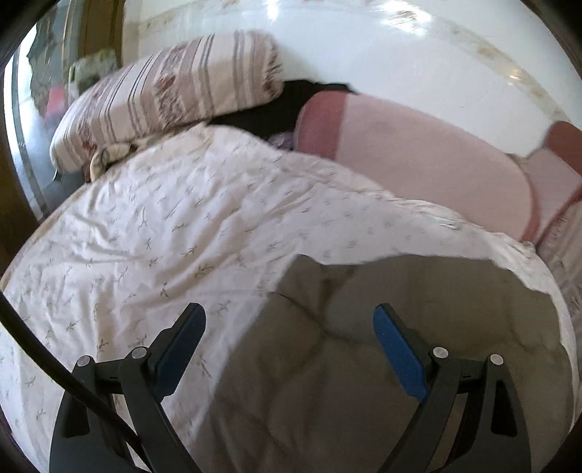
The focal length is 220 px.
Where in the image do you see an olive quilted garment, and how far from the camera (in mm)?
x=364, y=364, 129 mm
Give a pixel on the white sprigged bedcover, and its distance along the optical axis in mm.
x=164, y=226, 313 mm
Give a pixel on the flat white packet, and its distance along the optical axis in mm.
The camera can't see the flat white packet from here.
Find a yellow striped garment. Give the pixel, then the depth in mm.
I'd need a view that shows the yellow striped garment, and this one doesn't.
